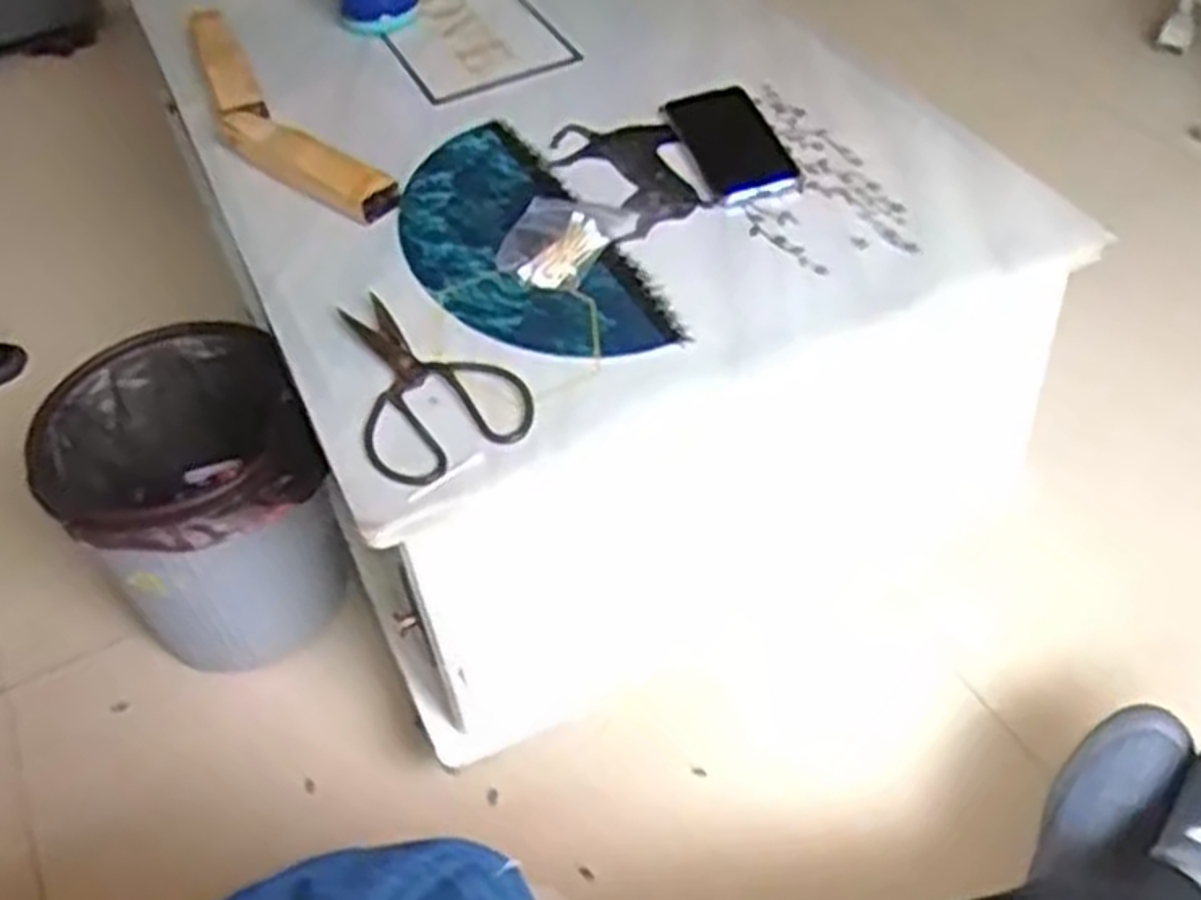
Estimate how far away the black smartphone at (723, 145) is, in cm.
100.6
